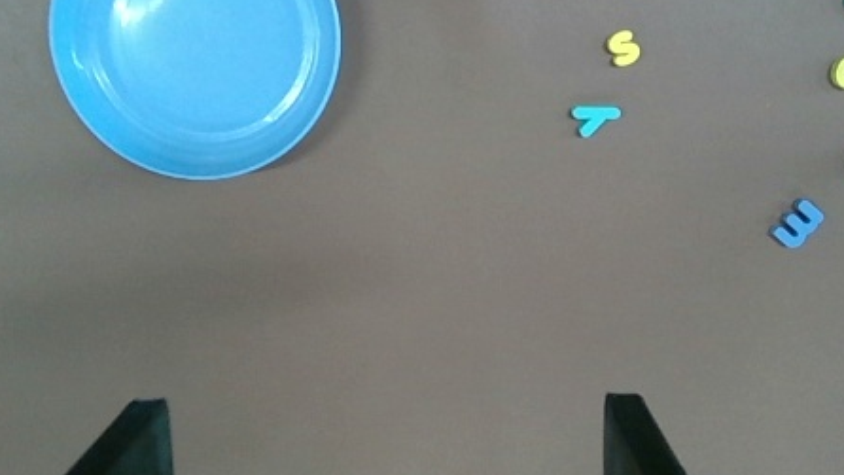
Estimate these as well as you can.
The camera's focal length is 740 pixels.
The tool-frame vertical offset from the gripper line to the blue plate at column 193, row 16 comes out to 11.3 cm up.
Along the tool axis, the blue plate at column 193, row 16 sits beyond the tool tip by 36.3 cm.
